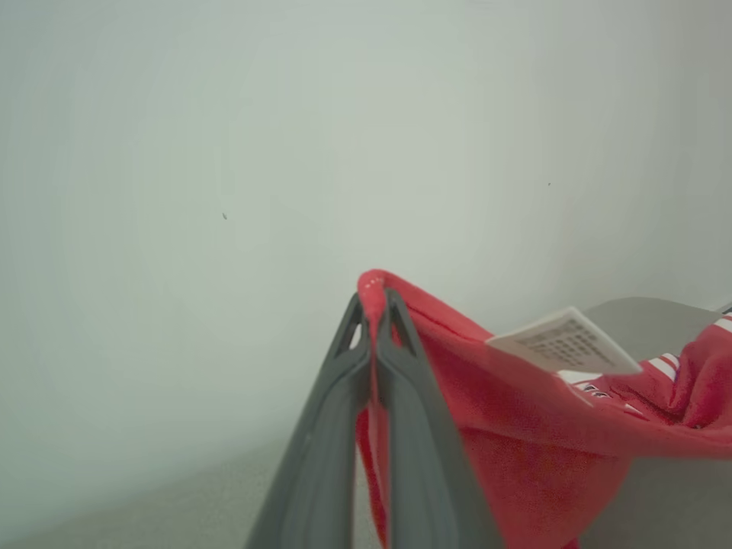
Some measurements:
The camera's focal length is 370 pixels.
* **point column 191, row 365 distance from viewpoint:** 51.2 cm
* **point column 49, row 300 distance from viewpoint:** 43.7 cm
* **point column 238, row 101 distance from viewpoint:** 49.0 cm
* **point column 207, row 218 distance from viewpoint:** 49.8 cm
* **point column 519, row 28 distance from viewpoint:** 62.4 cm
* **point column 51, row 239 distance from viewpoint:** 43.1 cm
